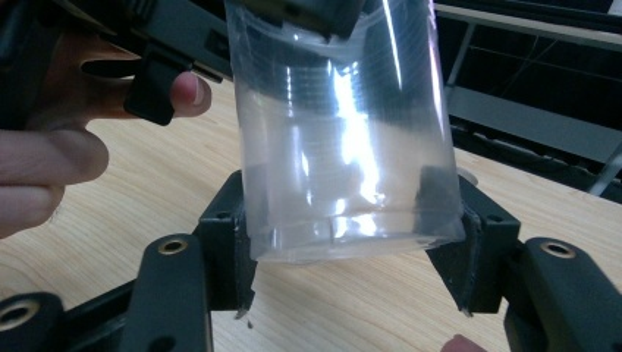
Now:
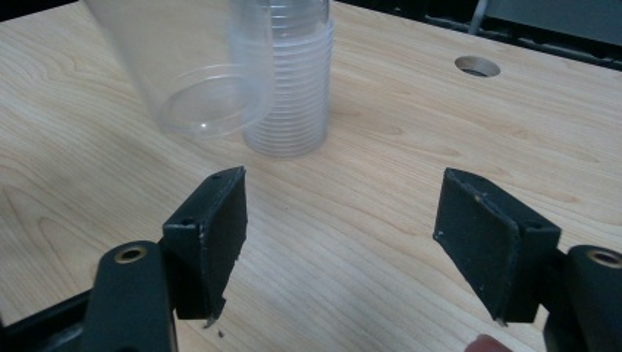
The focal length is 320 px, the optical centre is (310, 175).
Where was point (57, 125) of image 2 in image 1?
[66, 218]
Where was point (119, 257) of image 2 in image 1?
on the gripper
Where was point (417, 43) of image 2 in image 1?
[404, 150]
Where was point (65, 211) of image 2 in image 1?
hidden
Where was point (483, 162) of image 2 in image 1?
hidden
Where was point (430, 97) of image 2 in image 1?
hidden
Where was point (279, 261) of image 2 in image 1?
out of view
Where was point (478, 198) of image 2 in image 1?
on the gripper
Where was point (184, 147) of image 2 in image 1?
hidden
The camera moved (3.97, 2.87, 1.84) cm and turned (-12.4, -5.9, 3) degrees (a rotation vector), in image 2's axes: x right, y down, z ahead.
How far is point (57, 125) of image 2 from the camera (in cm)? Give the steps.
In image 1: (66, 218)
Lens distortion: small
Corrected for the turn = (66, 218) rotated by (12.4, 5.9, -3) degrees = (117, 159)
Disparity in x = 117 − 57 = 60 px
Pixels from centre = 117 − 310 = -193 px
Depth = (focal length × move right − pixels from centre × move ahead) ÷ disparity = (320 × 3.97 − (-193) × 1.84) ÷ 60 = (1270.4 − (-355.12)) ÷ 60 = 1625.52 ÷ 60 = 27.1 cm
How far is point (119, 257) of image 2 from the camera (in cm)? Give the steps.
In image 1: it moves with the camera, so can't triangulate
Depth by eye ≈ 6.6 cm
